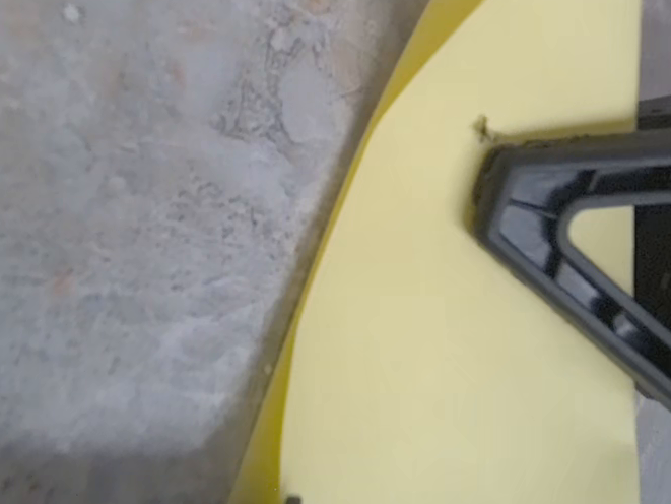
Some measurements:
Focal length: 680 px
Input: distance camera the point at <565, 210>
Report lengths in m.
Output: about 0.117 meters
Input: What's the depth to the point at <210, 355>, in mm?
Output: about 89 millimeters
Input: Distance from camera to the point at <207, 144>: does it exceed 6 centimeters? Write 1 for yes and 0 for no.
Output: 1
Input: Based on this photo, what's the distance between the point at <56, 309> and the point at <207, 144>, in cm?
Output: about 2.5 centimeters
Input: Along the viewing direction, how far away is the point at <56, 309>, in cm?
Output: about 7.1 centimeters
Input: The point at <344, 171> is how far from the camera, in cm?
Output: about 10.3 centimeters
